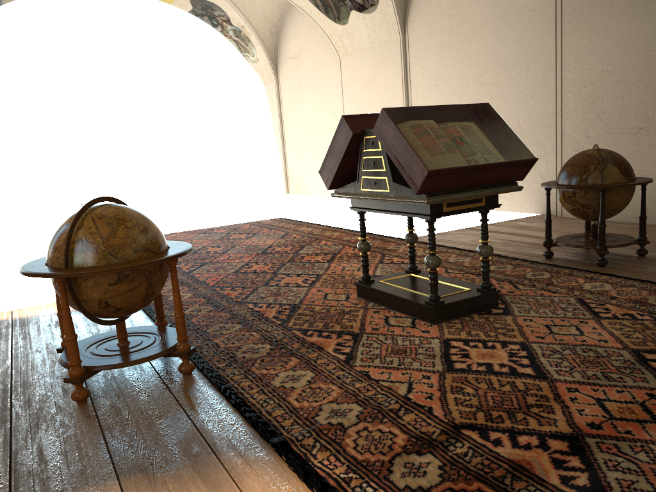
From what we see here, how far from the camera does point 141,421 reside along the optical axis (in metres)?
3.77

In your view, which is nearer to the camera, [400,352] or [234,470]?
[234,470]

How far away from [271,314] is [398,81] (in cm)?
1043

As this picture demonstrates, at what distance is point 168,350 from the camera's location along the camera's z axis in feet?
14.5

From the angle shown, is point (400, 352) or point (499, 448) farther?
point (400, 352)

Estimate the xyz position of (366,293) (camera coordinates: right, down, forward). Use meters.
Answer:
(0.41, 0.39, 6.09)

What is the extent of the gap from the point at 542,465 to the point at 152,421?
2401mm

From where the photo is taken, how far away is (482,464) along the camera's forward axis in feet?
9.57

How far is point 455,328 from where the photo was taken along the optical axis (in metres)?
4.99

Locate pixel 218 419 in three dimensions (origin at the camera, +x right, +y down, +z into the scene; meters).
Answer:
(-0.71, 1.06, 3.69)

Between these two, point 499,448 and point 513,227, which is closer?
point 499,448

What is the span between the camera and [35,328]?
620 centimetres

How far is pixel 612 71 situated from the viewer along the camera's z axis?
9.52 meters

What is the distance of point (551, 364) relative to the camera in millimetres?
4068

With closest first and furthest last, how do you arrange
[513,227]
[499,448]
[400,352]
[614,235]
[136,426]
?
1. [499,448]
2. [136,426]
3. [400,352]
4. [614,235]
5. [513,227]

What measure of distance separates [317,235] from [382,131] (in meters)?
5.96

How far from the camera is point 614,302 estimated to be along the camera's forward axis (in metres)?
5.36

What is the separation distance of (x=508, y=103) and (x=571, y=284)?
667 centimetres

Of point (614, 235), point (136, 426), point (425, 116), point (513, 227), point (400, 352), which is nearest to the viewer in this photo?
point (136, 426)

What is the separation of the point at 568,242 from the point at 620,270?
0.80 meters

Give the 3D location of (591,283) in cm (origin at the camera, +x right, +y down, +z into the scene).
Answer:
(281, 28, 605)

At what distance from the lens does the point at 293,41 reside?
19538 mm

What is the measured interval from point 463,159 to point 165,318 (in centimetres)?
349
